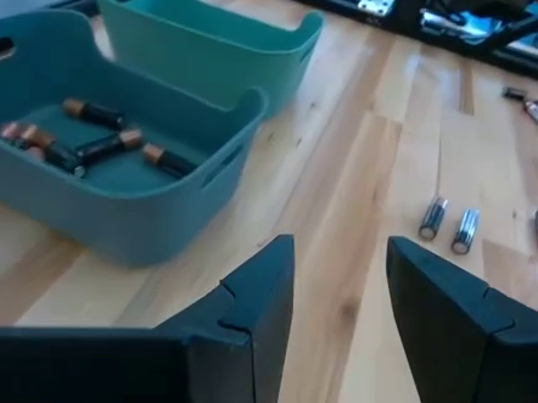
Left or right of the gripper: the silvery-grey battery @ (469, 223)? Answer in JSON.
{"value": "right"}

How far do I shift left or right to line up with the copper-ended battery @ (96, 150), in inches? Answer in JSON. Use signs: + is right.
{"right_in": -6.6}

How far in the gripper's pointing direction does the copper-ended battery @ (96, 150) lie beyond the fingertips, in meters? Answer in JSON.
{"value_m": 0.188}

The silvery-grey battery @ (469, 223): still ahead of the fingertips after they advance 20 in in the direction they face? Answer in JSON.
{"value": false}

